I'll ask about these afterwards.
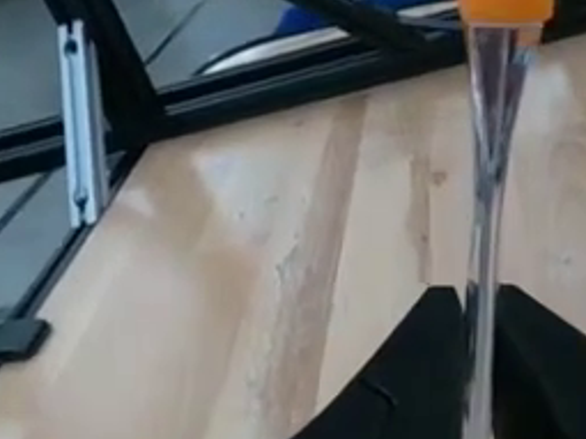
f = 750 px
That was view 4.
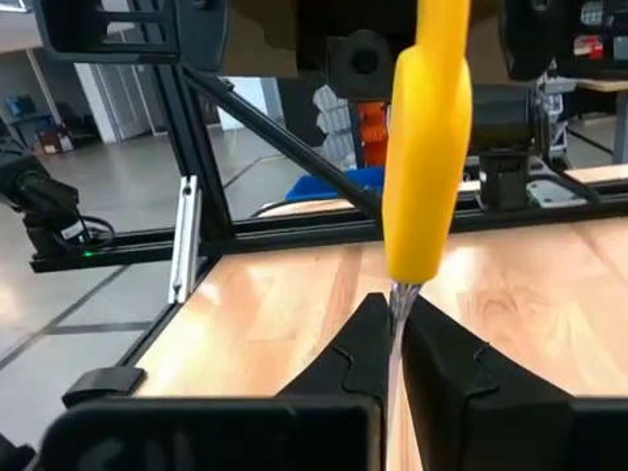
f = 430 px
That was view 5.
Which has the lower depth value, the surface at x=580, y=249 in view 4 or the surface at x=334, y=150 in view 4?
surface at x=580, y=249 in view 4
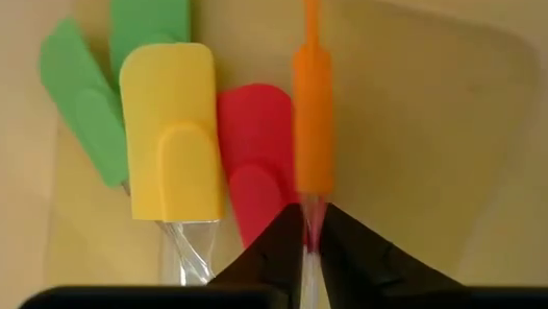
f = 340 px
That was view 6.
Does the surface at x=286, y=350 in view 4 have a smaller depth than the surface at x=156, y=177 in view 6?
No
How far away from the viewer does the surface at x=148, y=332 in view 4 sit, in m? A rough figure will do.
0.42
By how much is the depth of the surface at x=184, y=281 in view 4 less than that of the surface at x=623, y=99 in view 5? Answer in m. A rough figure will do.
1.55
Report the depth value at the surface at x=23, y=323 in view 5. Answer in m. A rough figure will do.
2.36
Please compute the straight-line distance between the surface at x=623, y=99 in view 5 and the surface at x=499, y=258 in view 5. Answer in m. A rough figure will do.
2.23
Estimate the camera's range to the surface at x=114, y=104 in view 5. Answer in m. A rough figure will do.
4.82
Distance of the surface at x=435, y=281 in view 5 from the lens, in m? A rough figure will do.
0.40
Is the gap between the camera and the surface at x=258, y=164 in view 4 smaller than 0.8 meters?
Yes
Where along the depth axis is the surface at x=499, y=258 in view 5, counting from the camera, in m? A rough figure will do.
0.42
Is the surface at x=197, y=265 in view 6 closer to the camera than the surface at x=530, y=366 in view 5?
Yes
